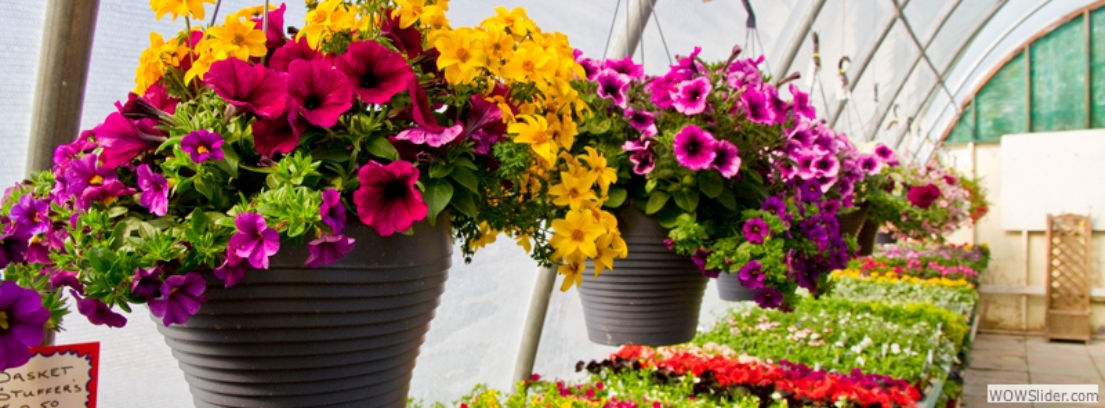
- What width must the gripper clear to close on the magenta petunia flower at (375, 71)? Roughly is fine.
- Looks like 8 cm.
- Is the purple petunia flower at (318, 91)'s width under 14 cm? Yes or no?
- Yes
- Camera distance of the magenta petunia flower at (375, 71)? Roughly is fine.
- 116 cm, roughly.
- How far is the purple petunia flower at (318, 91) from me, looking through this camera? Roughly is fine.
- The camera is 113 cm from the purple petunia flower at (318, 91).
